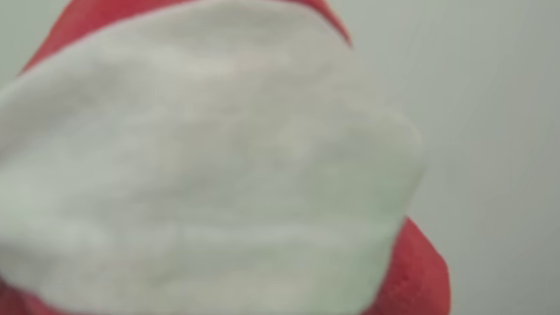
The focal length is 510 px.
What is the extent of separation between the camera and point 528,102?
0.629m

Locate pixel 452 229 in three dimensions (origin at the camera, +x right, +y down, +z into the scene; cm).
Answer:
(20.8, 9.0, 67.4)

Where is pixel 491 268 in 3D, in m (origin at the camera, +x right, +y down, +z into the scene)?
(0.257, 0.138, 0.681)

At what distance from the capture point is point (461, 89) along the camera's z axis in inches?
24.87

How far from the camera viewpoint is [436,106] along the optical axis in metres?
0.639

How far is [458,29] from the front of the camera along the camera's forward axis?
24.25 inches

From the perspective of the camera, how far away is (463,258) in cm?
68.1

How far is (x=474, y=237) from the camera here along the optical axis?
26.53 inches

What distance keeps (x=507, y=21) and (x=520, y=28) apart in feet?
0.051

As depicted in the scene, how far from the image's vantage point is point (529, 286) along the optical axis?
683 mm

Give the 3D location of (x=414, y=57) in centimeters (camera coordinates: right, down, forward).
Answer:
(15.3, -11.7, 62.7)

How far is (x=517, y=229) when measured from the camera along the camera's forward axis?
2.186 feet

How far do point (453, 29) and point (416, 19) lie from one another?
41 mm

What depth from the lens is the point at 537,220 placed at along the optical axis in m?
0.662
